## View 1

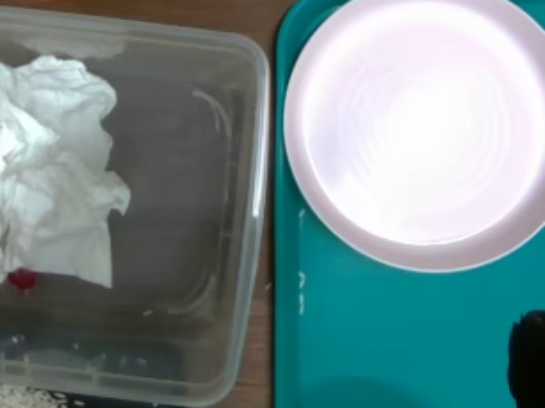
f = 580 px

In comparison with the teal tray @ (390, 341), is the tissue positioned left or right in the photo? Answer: left
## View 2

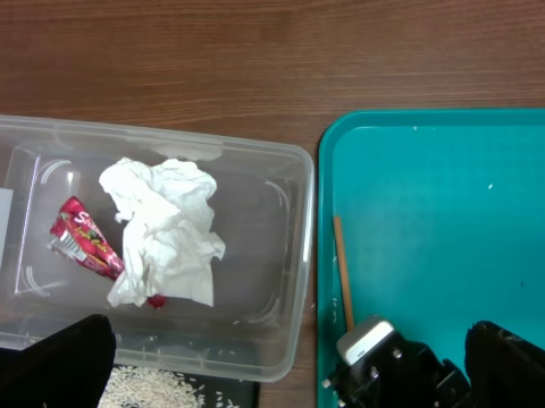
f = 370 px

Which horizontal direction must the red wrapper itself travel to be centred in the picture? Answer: right
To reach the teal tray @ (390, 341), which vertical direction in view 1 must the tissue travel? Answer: down
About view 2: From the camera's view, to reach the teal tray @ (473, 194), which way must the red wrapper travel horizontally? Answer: right
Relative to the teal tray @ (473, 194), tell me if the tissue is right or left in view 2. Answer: left
